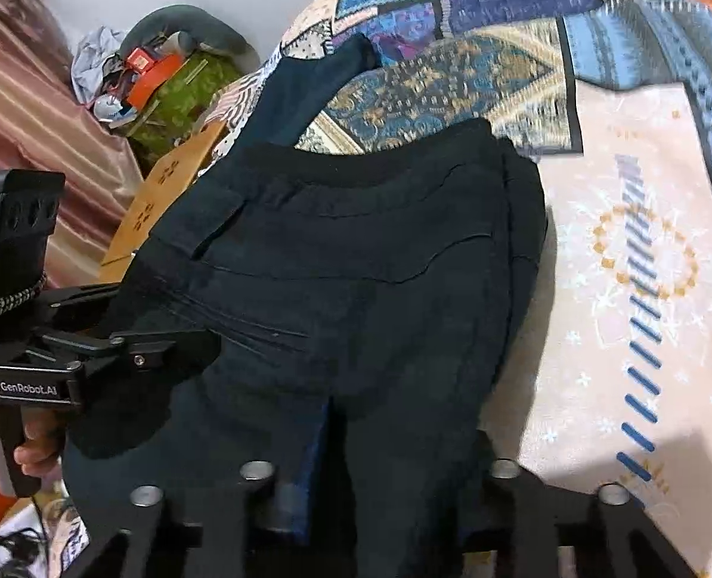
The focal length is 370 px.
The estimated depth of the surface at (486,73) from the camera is 240 millimetres.
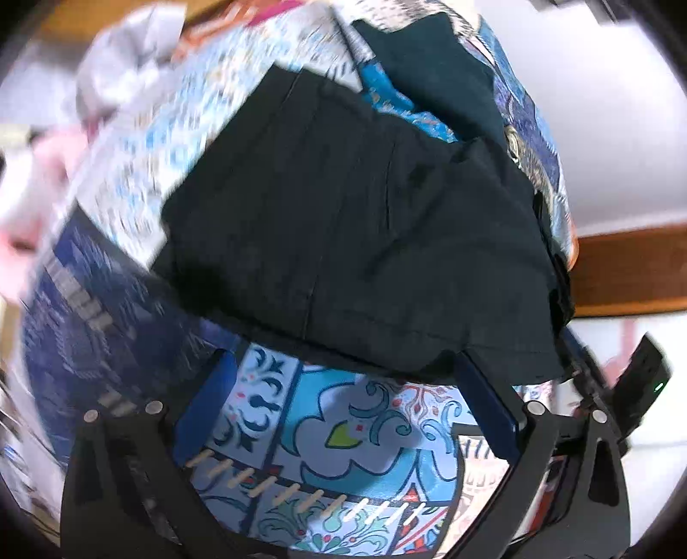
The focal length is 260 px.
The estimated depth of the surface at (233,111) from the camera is 130 millimetres.
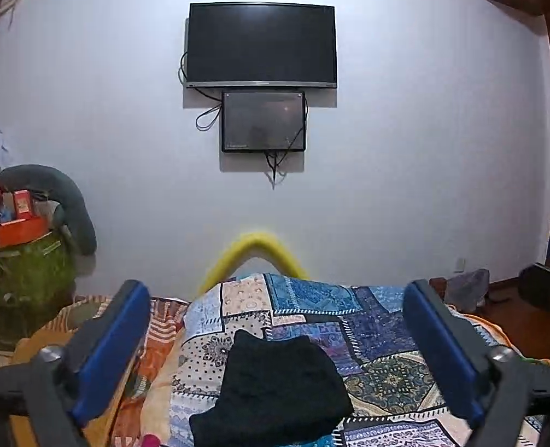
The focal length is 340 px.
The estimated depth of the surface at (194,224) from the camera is 1659 millimetres.
